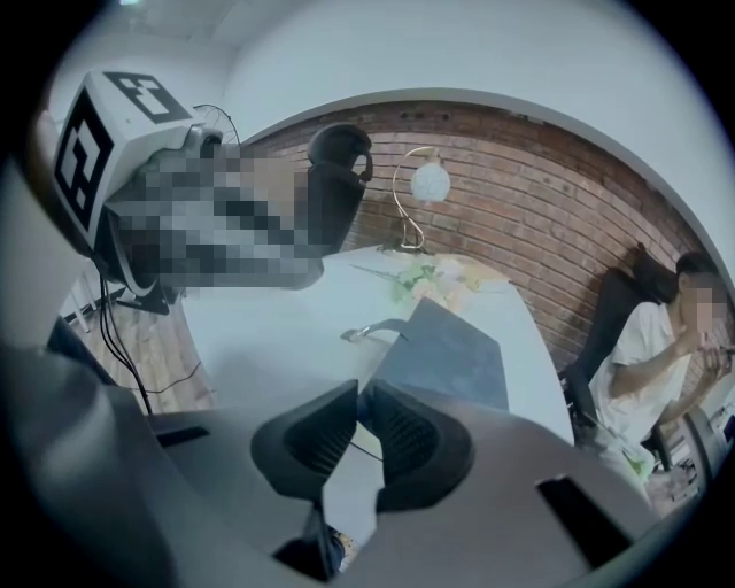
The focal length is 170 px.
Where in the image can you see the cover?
(448, 350)

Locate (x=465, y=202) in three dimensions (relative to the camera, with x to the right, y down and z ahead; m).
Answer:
(0.388, -0.375, 0.606)

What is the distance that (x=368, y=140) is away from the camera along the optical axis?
48.3 cm

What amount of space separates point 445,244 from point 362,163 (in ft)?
1.916

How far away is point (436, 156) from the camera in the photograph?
1.513 ft

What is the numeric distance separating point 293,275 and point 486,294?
50.7 cm

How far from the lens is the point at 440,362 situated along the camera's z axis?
0.496ft

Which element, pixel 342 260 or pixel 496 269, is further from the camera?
pixel 496 269

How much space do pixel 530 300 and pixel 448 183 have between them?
0.584 m

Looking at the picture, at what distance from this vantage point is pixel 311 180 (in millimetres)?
353

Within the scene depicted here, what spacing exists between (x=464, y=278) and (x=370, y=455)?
0.999 ft

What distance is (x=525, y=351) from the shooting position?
0.241 meters

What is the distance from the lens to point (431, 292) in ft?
0.867

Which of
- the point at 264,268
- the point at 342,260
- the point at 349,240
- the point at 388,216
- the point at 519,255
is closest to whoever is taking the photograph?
the point at 264,268

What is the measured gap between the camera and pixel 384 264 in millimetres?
510

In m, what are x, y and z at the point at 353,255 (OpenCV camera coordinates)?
(-0.056, -0.125, 0.547)

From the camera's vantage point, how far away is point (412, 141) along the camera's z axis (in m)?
0.611

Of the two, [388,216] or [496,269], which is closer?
[496,269]
